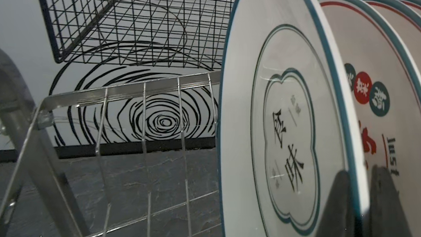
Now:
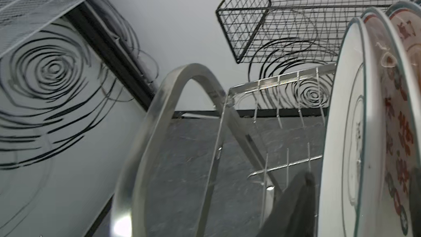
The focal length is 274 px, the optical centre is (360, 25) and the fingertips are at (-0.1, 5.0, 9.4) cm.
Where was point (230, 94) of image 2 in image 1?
[45, 107]
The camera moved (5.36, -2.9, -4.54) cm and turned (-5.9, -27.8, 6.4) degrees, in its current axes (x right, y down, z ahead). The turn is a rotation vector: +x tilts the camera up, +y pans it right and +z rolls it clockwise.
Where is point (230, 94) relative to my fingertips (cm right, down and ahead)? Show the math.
Match in image 1: (45, 107)
Lens distortion: small
Corrected for the turn = (45, 107) rotated by (5.9, 27.8, -6.4) degrees = (263, 75)
Parallax in x = 263 - 230 = 33 px
Pixels from centre = 263 - 360 = -97 px
Depth = (focal length * move right - pixels from centre * move ahead) / parallax = (274 * 5.36 - (-97) * (-4.54)) / 33 = (1468.64 - 440.38) / 33 = 1028.26 / 33 = 31.2 cm
Right of the camera: about -14.8 cm
Down from the camera: about 7.3 cm
Offset = (right, down, depth) - fingertips = (-14.8, 7.3, 31.2) - (-0.1, 5.0, 9.4) = (-14.7, 2.3, 21.8) cm
Between the fingers? no
